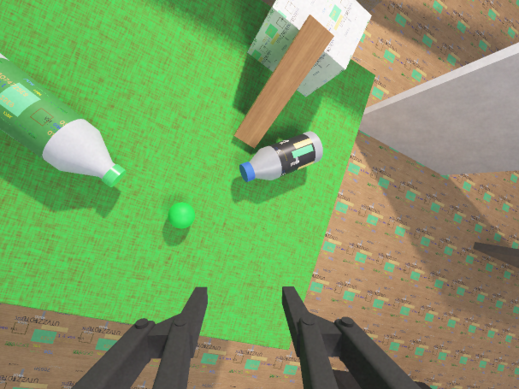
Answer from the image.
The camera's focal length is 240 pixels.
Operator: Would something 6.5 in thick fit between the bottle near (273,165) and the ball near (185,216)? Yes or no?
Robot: No.
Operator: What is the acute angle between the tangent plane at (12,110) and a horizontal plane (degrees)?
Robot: Approx. 11°.
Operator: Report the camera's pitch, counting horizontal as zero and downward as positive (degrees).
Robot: Approx. 69°.
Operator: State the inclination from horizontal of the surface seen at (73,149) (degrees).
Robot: Approx. 30°.
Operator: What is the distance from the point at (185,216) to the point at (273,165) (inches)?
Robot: Approx. 6.0 in.
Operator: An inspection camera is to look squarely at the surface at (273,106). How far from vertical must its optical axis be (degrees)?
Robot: Approx. 39°.
